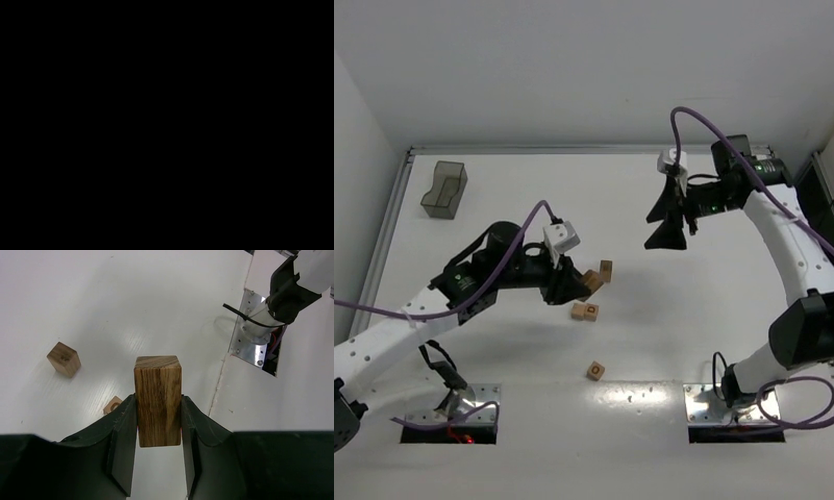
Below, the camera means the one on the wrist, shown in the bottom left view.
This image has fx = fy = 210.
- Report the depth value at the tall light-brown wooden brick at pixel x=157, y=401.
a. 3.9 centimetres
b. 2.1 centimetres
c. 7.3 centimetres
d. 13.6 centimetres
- d. 13.6 centimetres
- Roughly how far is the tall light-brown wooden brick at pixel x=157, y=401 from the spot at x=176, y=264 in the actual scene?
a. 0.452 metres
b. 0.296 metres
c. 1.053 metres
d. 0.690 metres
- a. 0.452 metres
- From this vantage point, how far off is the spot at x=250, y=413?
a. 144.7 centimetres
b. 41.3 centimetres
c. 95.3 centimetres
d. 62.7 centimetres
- b. 41.3 centimetres
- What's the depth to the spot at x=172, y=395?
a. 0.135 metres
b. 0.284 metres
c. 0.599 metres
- a. 0.135 metres
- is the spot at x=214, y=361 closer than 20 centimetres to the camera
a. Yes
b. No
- b. No
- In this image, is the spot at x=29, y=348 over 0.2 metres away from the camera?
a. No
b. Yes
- b. Yes
